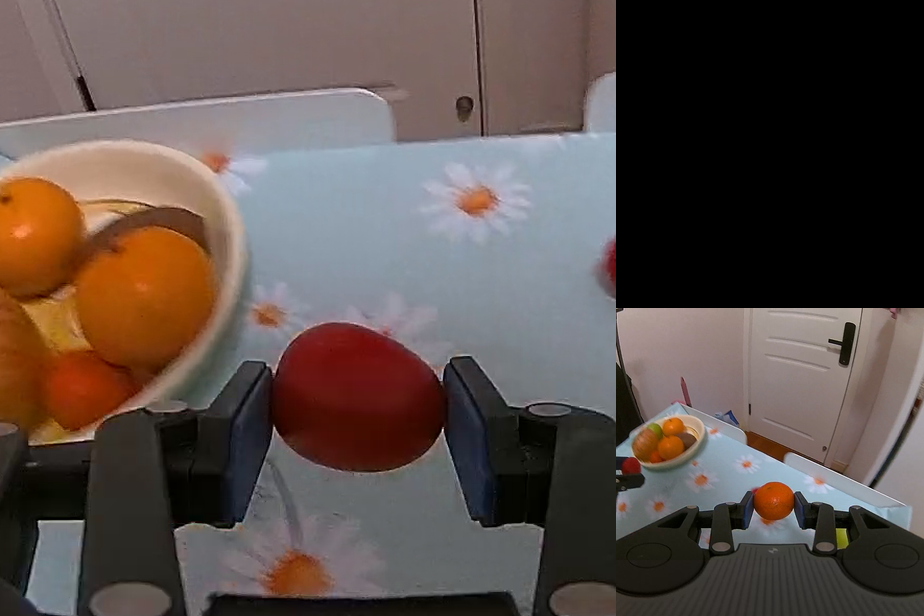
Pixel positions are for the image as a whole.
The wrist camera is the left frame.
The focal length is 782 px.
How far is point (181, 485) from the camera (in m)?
0.10
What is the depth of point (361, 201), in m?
0.40
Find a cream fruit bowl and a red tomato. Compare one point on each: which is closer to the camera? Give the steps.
Cream fruit bowl: pixel (226, 222), depth ≈ 35.2 cm
Red tomato: pixel (356, 399), depth ≈ 14.1 cm
Depths: 14.1 < 35.2
Closer to the camera: red tomato
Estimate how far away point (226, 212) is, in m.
0.35
